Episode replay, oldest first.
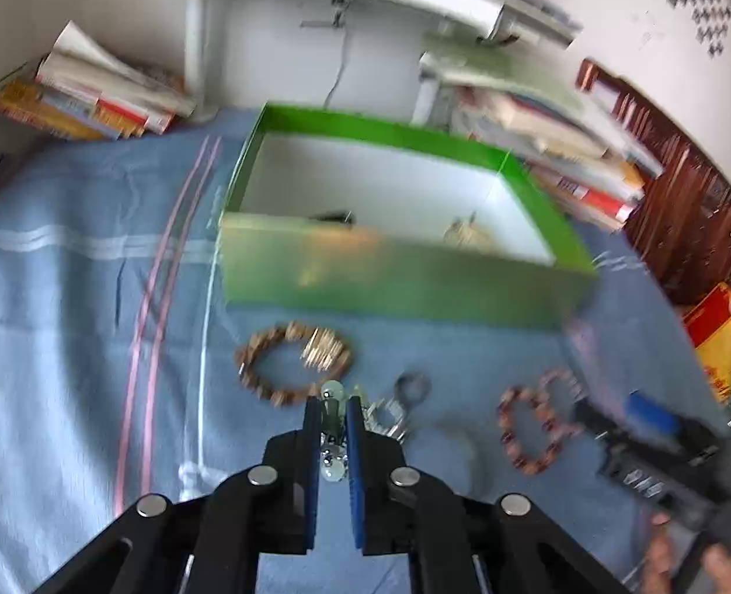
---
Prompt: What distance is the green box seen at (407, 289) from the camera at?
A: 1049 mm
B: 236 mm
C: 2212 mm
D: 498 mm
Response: B

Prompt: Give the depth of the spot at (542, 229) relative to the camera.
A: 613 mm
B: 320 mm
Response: B

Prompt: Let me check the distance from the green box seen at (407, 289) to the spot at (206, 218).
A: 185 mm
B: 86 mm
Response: A

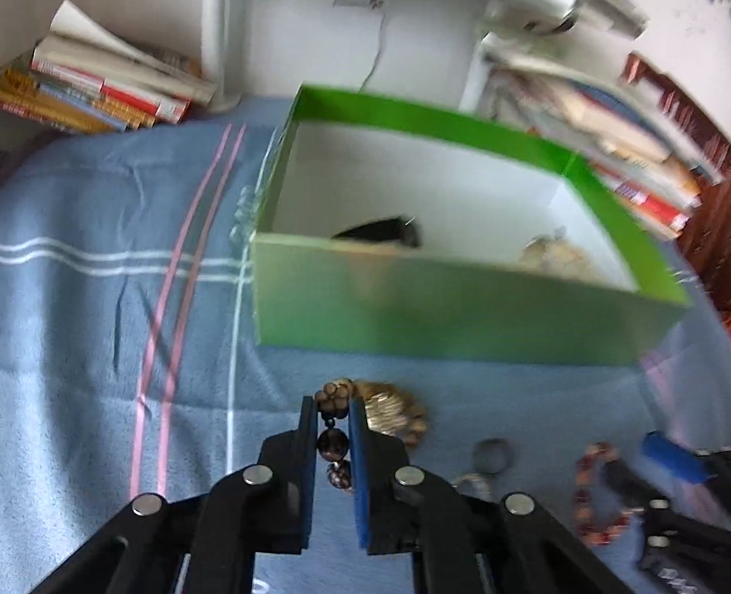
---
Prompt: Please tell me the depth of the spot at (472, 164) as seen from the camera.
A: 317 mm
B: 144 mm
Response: A

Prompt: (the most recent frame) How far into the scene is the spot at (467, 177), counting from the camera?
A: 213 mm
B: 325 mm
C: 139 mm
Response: B

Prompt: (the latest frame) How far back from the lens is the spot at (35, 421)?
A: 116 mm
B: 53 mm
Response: A

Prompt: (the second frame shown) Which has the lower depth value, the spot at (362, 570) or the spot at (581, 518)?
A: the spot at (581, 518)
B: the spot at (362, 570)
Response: B

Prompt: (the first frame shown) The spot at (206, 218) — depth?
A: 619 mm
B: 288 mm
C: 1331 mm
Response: B

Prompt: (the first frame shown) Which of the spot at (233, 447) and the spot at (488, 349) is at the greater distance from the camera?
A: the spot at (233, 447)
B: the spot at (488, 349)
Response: B

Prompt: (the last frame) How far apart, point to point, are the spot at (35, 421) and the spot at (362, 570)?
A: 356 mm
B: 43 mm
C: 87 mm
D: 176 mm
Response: D

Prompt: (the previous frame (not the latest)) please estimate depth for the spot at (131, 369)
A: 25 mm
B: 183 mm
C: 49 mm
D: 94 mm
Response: B

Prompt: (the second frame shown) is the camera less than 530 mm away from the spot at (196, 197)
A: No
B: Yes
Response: B

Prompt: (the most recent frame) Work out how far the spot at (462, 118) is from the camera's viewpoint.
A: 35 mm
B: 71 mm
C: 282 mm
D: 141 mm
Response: C

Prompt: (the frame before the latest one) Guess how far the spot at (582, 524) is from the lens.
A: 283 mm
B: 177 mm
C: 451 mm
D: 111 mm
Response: B

